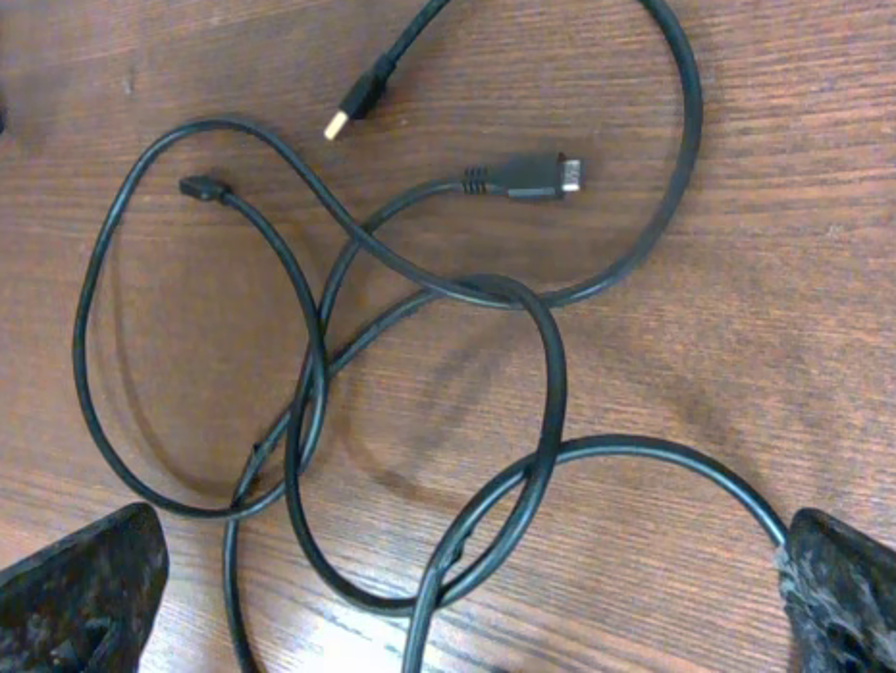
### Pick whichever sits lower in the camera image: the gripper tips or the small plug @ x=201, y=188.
The gripper tips

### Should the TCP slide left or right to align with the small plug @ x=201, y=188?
Left

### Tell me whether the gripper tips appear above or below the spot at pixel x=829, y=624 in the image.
Above

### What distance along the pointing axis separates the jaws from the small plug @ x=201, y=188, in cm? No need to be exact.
22 cm

